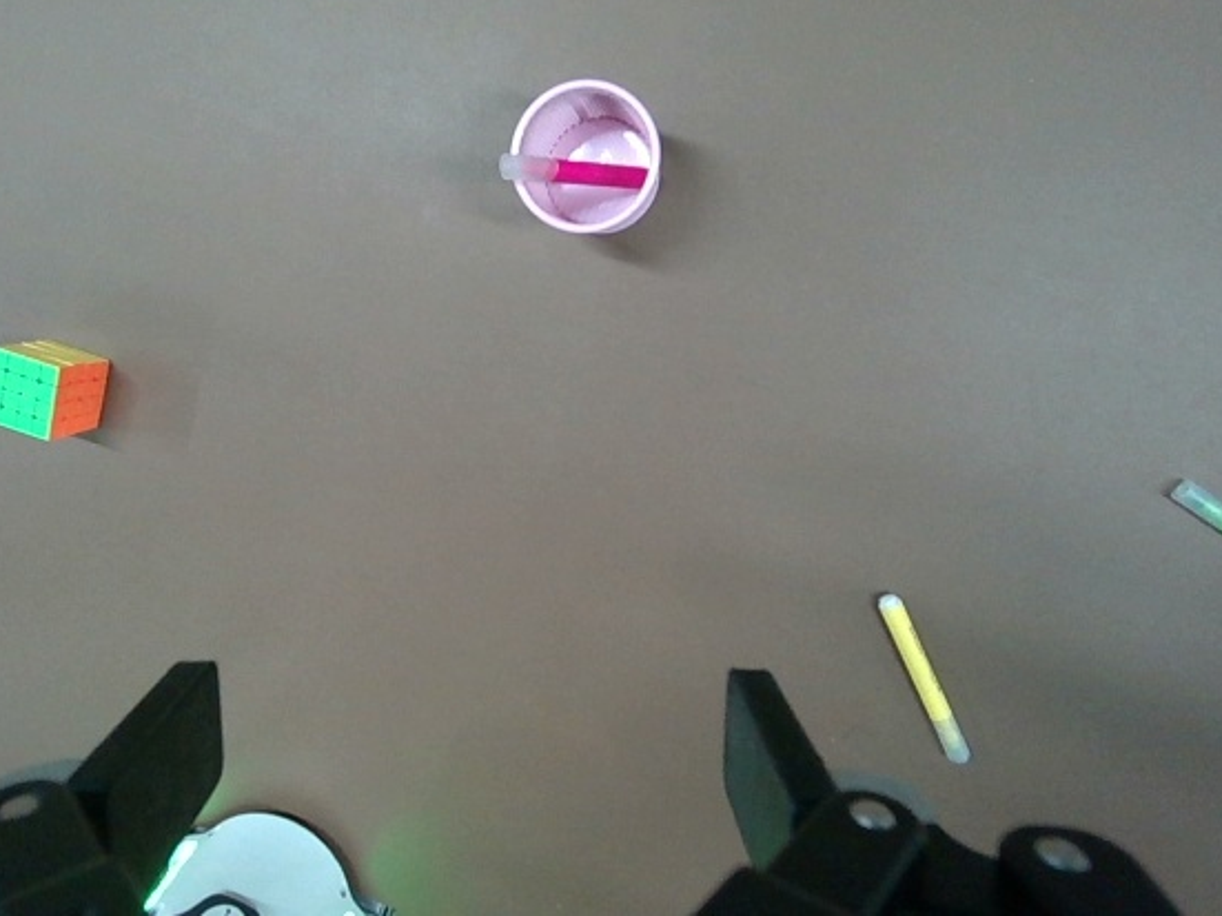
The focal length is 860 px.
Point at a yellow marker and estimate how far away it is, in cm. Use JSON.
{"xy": [892, 611], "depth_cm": 60.5}
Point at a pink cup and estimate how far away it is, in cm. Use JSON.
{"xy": [582, 118], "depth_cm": 59.6}
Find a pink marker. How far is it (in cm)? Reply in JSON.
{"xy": [517, 167], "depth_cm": 51.6}
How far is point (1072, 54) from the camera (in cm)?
54.7
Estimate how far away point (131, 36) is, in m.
0.660
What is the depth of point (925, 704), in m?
0.613
